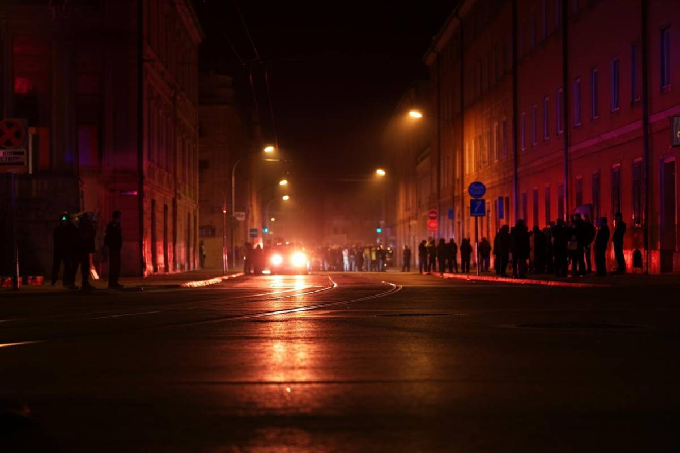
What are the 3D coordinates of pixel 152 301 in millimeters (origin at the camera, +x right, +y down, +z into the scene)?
(-3380, 1351, 20031)

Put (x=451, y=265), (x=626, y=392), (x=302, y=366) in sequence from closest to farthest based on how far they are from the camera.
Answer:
(x=626, y=392) < (x=302, y=366) < (x=451, y=265)

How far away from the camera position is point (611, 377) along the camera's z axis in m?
7.81

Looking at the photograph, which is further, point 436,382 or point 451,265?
point 451,265

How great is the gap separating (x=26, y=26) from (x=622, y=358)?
3454cm

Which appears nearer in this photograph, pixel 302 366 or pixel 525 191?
pixel 302 366

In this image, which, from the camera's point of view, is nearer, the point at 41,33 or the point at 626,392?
the point at 626,392

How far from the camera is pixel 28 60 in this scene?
39.8 meters

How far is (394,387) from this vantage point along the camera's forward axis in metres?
7.41

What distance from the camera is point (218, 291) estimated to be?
84.5ft

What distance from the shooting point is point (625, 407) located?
6.47m

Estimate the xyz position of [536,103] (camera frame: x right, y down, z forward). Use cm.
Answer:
(872, -546, 4928)

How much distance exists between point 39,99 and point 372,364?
109 ft

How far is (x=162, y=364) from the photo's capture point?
8.88 meters

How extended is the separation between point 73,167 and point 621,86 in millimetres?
19198

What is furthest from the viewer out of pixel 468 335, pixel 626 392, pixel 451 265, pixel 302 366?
pixel 451 265

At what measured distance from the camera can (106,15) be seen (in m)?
41.4

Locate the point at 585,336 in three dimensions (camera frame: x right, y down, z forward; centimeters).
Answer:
(243, 109, 1104)

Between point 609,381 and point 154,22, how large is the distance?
42.6m

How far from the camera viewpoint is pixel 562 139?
44.4 m

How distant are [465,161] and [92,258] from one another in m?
30.6

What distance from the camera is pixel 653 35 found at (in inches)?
1312

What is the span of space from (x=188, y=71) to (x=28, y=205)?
2726cm
